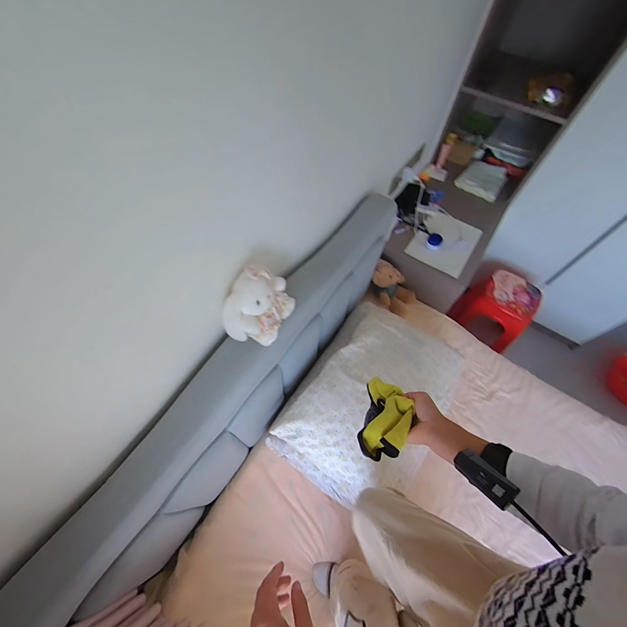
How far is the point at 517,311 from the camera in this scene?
4.788ft

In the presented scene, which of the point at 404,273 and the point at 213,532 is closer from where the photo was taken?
the point at 213,532

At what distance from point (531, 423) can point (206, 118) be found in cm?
170.3

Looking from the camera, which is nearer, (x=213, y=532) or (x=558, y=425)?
(x=213, y=532)

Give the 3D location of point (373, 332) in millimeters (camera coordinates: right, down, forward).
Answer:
(214, 66, 1052)

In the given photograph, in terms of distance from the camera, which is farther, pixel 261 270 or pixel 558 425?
pixel 558 425

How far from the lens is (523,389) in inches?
49.53

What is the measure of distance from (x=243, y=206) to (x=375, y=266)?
1.887 ft

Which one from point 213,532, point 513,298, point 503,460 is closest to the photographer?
point 503,460

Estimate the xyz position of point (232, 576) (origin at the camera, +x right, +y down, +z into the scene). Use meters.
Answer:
(-0.243, 0.786, 0.880)

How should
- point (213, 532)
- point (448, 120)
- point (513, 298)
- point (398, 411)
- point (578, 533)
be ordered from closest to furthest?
point (578, 533) < point (398, 411) < point (213, 532) < point (448, 120) < point (513, 298)

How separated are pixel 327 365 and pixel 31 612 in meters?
0.789

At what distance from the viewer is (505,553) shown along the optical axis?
95.8 cm

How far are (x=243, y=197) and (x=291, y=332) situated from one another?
50.9 centimetres

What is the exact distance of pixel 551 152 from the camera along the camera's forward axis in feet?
3.951

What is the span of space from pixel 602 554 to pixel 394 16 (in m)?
1.618

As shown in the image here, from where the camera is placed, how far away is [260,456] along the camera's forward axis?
1035mm

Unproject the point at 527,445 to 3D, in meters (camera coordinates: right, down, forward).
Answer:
(0.849, 0.522, 1.169)

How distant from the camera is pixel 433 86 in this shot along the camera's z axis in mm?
1214

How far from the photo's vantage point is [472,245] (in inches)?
51.26

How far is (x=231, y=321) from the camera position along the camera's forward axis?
2.037 feet

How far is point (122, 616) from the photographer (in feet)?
2.230

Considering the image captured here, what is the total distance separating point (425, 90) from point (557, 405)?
1.422 meters
